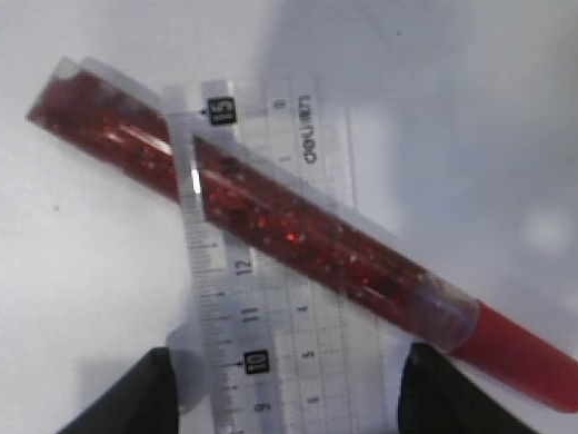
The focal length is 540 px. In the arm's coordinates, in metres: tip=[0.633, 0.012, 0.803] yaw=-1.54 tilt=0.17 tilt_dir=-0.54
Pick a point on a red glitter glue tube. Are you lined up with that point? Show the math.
Red glitter glue tube: at (88, 111)
Spot straight below the gripper: (287, 361)
Error right in the image ≈ -0.037 m
Error up in the image ≈ 0.053 m
Image right, in the arm's axes = (cos(yaw), sin(yaw)) = (cos(-1.54), sin(-1.54)) = (0.031, -1.000)
Image up, in the arm's axes = (-sin(yaw), cos(yaw)) = (1.000, 0.031)
Move = error right * image right + error up * image up = -0.037 * (0.031, -1.000) + 0.053 * (1.000, 0.031) = (0.052, 0.039) m
New position = tip + move = (0.633, 0.012) + (0.052, 0.039) = (0.685, 0.051) m
Distance to move = sqrt(0.052^2 + 0.039^2) = 0.065 m
Lined up (within 0.02 m)? 0.065 >= 0.02, so no
